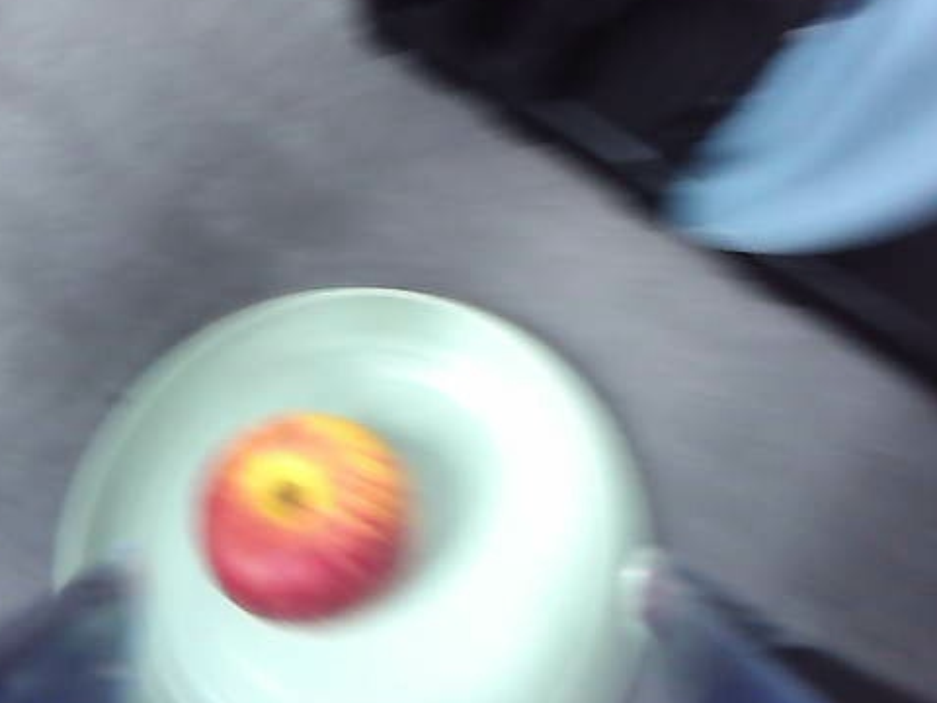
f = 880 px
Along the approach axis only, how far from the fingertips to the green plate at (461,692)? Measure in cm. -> Close to 13.3 cm.
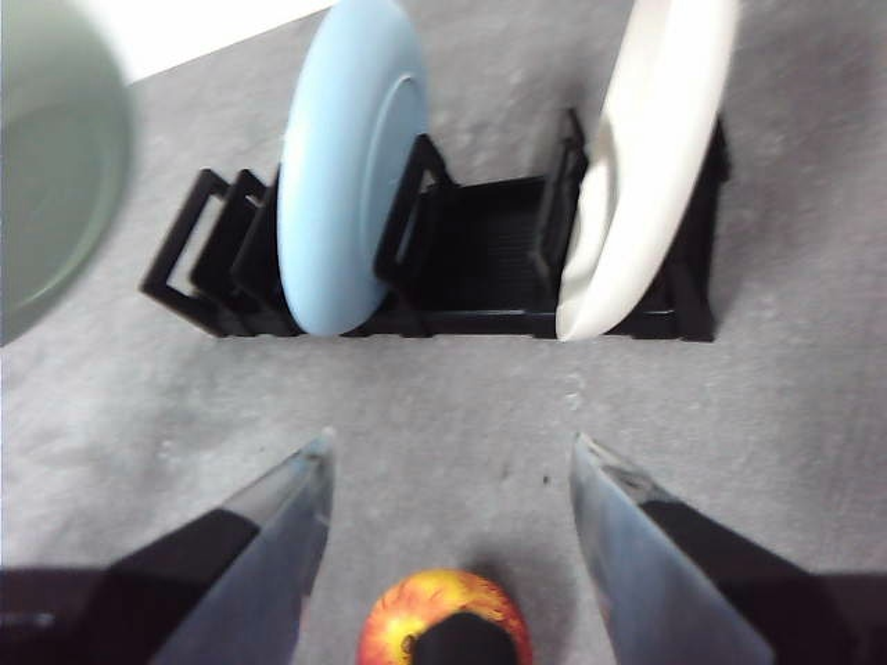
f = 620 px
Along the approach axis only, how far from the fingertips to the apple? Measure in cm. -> Close to 9.4 cm.
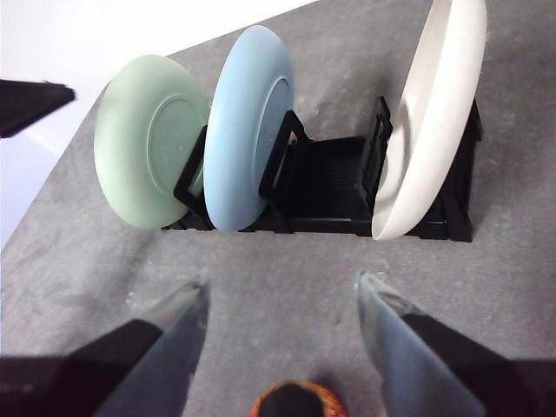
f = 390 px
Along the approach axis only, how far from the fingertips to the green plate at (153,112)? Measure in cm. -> Close to 29.3 cm.
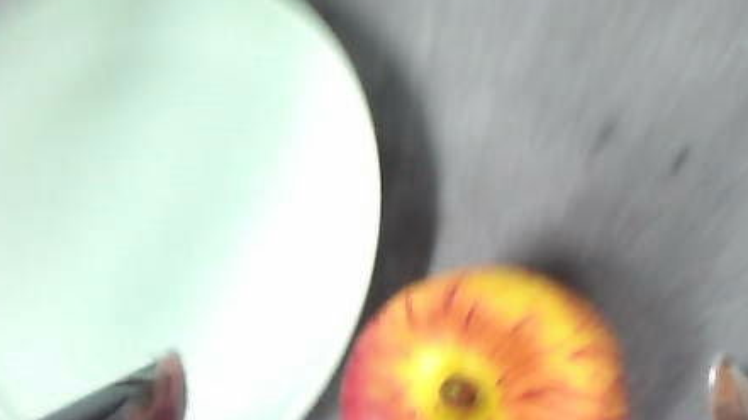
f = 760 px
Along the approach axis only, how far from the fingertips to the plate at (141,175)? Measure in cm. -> Close to 15.4 cm.
